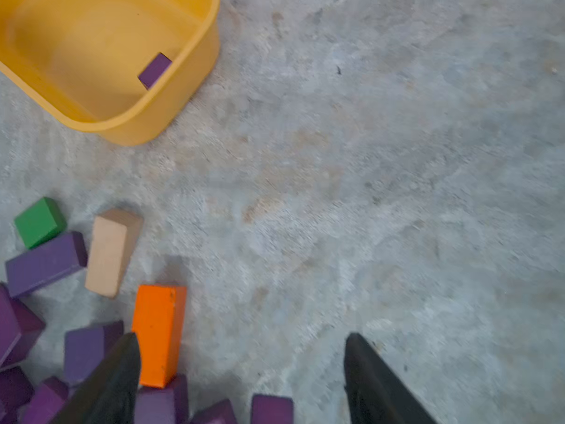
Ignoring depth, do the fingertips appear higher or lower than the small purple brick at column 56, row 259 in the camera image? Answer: lower
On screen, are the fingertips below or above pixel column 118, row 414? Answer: above
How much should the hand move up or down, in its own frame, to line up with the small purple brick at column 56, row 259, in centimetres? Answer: 8.2cm down
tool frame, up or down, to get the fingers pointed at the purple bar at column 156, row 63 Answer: up
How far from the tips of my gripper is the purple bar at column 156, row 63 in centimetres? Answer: roughly 23.4cm
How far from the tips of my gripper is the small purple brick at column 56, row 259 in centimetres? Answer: roughly 21.8cm
